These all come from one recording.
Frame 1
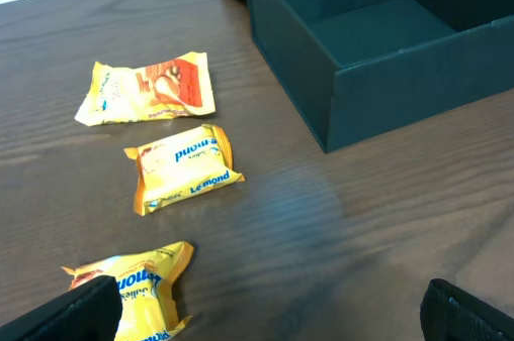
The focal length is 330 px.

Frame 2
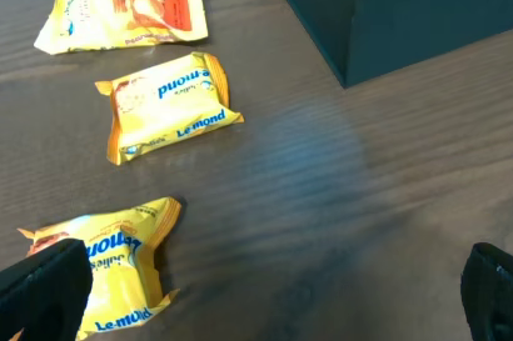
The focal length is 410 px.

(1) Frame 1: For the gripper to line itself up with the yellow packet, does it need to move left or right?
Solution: left
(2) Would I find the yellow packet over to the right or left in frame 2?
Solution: left
